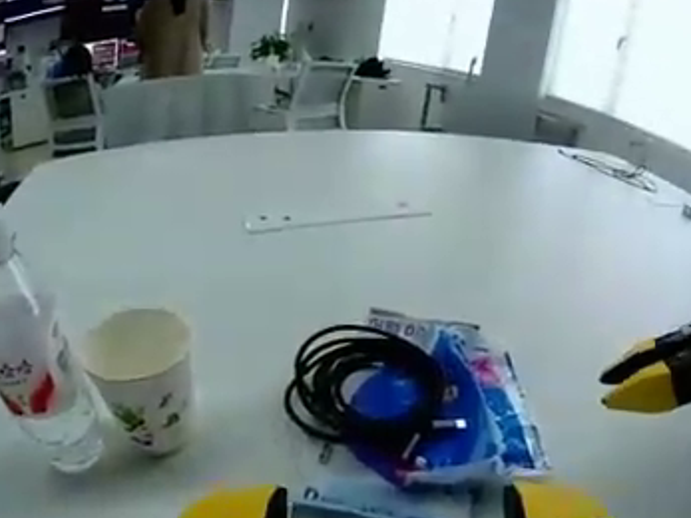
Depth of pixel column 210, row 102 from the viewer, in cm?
about 111.1 cm
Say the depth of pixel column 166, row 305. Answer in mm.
about 388 mm
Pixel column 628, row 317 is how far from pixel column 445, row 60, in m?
about 3.749 m
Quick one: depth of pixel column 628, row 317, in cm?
about 43.8 cm
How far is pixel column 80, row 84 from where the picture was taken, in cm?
about 209.3 cm
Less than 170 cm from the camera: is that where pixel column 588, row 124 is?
no
